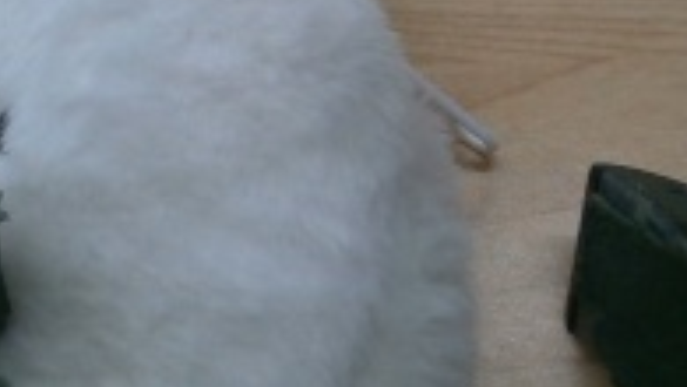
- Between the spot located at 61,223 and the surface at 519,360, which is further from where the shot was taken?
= surface at 519,360
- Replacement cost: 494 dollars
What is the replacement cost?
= The replacement cost is 494 dollars.
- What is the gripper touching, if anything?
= Possibly something fluffy; contact isn't clear.
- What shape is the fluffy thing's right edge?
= Its right edge is softly curved.
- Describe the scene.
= A fluffy white object fills much of the view, resting on a light wood-grain surface. A thin pale loop or strip sticks out from behind it. Dark parts show at the left and right edges, probably the gripper's jaws.
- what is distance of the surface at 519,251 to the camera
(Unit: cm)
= 11.5
